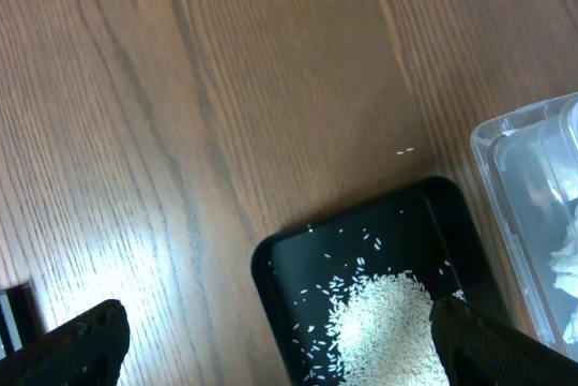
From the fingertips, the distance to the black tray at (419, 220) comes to 0.261 meters.
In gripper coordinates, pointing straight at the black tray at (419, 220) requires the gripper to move down.
